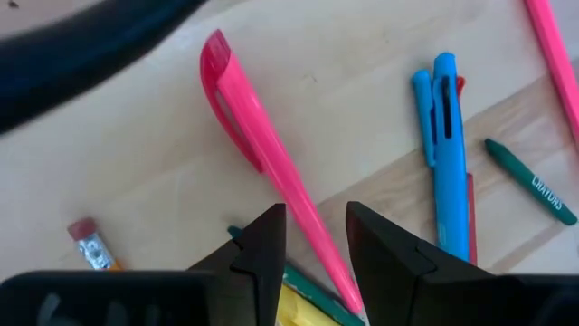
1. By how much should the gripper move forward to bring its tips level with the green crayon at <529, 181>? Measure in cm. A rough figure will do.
5 centimetres
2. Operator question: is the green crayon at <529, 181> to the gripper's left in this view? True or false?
false
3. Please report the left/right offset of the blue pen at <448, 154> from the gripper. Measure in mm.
62 millimetres right
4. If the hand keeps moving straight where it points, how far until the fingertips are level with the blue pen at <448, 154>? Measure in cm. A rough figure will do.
3 centimetres
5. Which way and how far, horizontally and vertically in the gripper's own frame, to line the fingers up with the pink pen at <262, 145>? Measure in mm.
21 millimetres left / 24 millimetres up
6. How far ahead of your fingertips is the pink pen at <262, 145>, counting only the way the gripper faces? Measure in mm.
13 millimetres
